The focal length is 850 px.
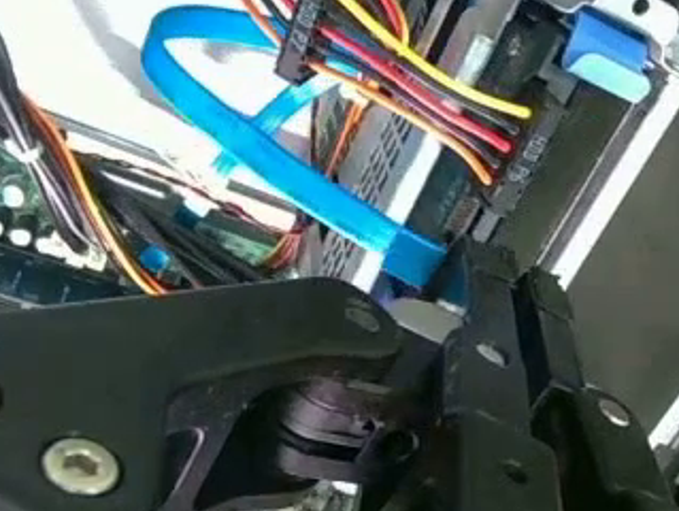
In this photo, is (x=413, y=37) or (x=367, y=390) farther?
(x=413, y=37)

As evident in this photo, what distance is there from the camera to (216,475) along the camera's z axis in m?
0.103

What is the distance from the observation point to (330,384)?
0.106m

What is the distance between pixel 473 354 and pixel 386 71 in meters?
0.070

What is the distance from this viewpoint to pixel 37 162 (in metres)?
0.253

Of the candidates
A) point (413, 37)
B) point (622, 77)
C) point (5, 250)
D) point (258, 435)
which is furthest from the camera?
point (5, 250)

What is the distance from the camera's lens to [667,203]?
0.256 meters

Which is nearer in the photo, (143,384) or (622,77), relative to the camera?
(143,384)

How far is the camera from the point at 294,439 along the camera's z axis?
0.355 feet

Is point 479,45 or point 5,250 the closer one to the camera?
point 479,45

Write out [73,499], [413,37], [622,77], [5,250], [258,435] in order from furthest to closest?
[5,250]
[413,37]
[622,77]
[258,435]
[73,499]

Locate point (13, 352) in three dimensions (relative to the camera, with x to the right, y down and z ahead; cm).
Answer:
(-2.9, 0.9, 7.9)

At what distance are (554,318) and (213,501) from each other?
0.069 meters

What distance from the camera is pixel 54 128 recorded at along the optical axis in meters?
0.257

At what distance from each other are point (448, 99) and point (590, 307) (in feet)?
0.458

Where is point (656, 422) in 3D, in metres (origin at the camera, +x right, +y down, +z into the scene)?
(0.077, 0.040, 0.195)

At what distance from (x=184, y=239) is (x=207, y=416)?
0.608ft

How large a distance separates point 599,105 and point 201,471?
11.4cm

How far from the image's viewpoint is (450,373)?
0.356ft

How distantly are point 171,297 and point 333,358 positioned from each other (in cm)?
2.1

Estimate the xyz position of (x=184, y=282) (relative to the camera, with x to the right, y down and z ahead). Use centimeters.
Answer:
(-5.5, 1.0, 31.2)

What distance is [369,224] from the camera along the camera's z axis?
0.530 ft

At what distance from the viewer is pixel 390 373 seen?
0.114 m
